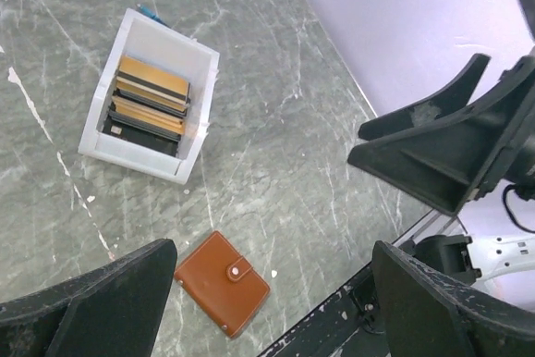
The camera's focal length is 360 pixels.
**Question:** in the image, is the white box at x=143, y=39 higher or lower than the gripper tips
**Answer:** higher

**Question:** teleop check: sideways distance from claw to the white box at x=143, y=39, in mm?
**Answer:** 188 mm left

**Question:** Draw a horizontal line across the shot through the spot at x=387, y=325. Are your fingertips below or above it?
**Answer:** above

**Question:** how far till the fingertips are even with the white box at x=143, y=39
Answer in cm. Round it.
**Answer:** 37 cm

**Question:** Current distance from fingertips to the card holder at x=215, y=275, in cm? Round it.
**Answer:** 30 cm

